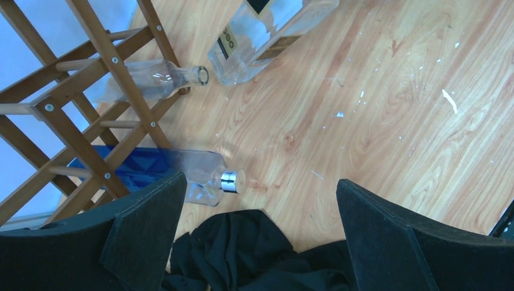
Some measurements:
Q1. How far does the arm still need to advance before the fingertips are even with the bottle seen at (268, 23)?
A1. 22.1 centimetres along the approach axis.

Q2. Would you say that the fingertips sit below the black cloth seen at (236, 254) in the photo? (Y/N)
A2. N.

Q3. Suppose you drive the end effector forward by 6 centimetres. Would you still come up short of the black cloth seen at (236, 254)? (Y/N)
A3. N

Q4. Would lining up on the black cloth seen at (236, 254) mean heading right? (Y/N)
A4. N

